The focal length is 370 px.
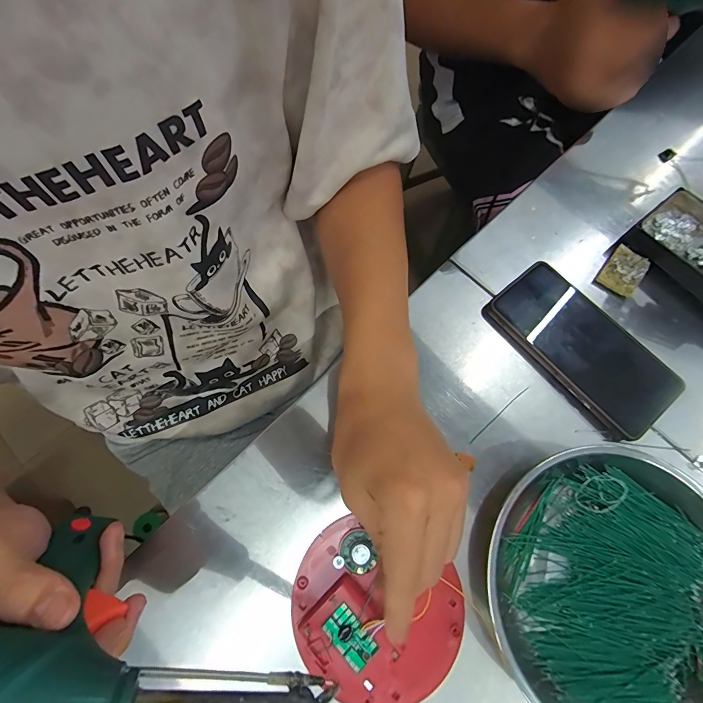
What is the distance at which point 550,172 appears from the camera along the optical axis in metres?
0.616

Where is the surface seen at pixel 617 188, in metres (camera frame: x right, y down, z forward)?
(0.379, -0.232, 0.525)

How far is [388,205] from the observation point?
1.060 feet

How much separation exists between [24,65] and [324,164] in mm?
178

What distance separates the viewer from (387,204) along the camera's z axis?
1.057 ft

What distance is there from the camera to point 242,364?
39.7 cm

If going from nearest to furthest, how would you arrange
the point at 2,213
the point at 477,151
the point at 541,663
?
the point at 2,213 → the point at 541,663 → the point at 477,151

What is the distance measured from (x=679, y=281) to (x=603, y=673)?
1.116 ft

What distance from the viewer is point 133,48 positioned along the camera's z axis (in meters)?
0.155

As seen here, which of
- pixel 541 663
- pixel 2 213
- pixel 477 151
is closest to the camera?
pixel 2 213

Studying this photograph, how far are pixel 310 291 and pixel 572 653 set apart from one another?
1.201 feet

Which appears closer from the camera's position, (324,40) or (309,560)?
(324,40)

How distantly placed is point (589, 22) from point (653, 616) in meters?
0.540

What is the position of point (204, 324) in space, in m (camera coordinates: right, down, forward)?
(-0.123, -0.023, 0.307)

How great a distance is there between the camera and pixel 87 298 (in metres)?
0.242

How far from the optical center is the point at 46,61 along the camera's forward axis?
145 millimetres

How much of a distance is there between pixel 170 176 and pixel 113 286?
0.090 metres

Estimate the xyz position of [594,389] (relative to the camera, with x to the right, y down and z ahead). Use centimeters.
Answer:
(20.6, 3.3, 31.3)

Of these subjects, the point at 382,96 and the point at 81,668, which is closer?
the point at 81,668

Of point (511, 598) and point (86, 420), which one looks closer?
point (511, 598)

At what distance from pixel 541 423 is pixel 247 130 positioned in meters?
0.320

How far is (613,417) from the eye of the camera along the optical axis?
30.8 centimetres

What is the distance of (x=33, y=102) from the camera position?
0.151m
